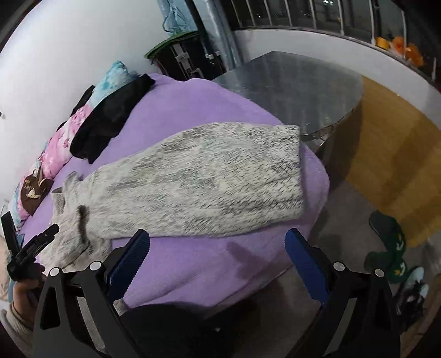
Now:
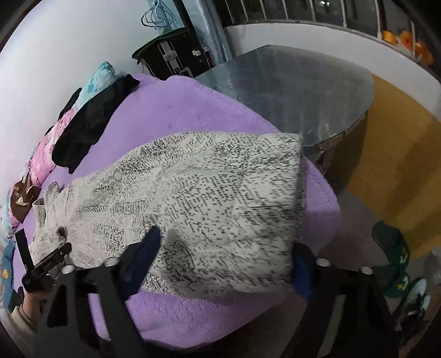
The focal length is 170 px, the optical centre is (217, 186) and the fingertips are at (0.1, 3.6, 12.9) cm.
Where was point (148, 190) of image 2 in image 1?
[192, 162]
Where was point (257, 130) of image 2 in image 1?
[271, 123]
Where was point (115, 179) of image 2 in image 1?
[156, 157]
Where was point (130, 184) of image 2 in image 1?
[171, 161]
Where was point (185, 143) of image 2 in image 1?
[219, 129]
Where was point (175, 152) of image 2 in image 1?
[211, 135]
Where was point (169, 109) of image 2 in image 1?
[194, 107]
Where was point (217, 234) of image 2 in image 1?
[255, 180]
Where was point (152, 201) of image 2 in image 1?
[202, 169]
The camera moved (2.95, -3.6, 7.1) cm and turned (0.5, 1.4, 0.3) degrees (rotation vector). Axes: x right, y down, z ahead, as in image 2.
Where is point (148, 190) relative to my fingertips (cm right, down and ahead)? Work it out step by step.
Match in image 1: (192, 162)
Lens distortion: small
Corrected for the turn = (192, 162) rotated by (-0.5, -1.4, -0.3) degrees = (188, 164)
Shift in x = 188 - 148 = 40 px
Pixels from centre = 188 - 217 = -29 px
Depth = (focal length · move right - pixels from centre · move ahead) / shift = (170 · 2.95 - (-29) · 7.1) / 40 = (501.5 - (-205.9)) / 40 = 707.4 / 40 = 17.7 cm
Right of the camera ≈ -7.6 cm
Down from the camera ≈ 0.5 cm
From the fingertips = (right, down, depth) - fingertips = (-7.6, 0.5, 17.7) - (0.1, 3.6, 12.9) = (-7.7, -3.1, 4.8) cm
Between the fingers? no
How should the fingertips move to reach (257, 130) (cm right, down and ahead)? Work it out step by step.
Match in image 1: (271, 123)
Lens distortion: small
Corrected for the turn = (271, 123) rotated by (-0.5, -1.4, -0.3) degrees = (266, 125)
Shift in x = 266 - 257 = 9 px, too small to triangulate
Depth ≈ 17.2 cm
Right of the camera ≈ 4.3 cm
Down from the camera ≈ -6.0 cm
From the fingertips = (right, down, depth) - fingertips = (4.3, -6.0, 17.2) - (0.1, 3.6, 12.9) = (4.2, -9.6, 4.3) cm
Between the fingers? no
